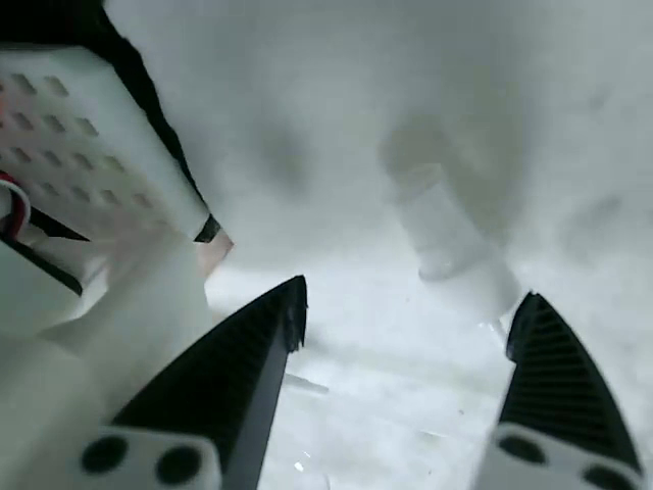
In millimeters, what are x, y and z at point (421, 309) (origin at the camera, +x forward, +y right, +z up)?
(154, 29, -22)

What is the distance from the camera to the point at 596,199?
13.1 cm

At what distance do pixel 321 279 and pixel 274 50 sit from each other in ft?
0.237

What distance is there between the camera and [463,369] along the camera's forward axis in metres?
0.164

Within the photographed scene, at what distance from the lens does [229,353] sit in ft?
0.344

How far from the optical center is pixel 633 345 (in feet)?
0.481

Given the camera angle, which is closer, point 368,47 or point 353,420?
point 368,47

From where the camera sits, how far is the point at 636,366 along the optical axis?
0.150m

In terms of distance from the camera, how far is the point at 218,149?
0.467ft

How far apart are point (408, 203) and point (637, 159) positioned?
0.203 feet

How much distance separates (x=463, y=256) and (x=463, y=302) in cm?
1.5

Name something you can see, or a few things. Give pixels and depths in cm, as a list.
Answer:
- pale cylinder (448, 251): 13.9 cm

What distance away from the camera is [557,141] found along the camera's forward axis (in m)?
0.125

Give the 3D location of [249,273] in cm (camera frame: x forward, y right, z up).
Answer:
(16.2, -3.0, -1.0)

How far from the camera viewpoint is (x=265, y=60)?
0.124 m

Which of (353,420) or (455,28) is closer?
(455,28)

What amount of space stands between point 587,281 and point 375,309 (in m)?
0.065
